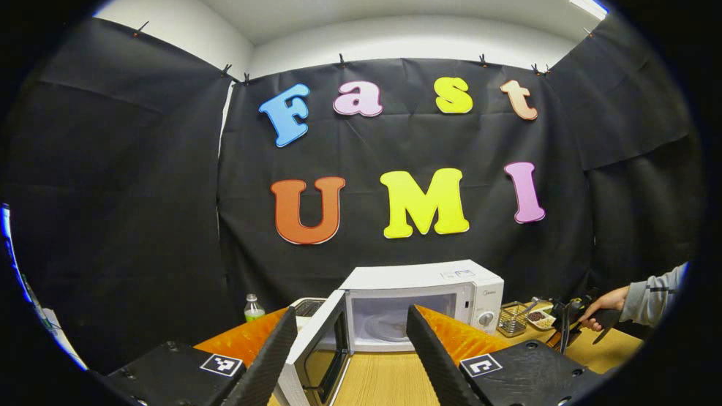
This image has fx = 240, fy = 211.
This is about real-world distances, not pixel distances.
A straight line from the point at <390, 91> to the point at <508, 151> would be sixty centimetres long.
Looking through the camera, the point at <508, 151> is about eighty-two centimetres away.
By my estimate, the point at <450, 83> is ninety-two centimetres from the camera.
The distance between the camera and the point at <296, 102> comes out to ninety-six centimetres.
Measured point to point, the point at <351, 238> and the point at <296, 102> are seventy-three centimetres apart.
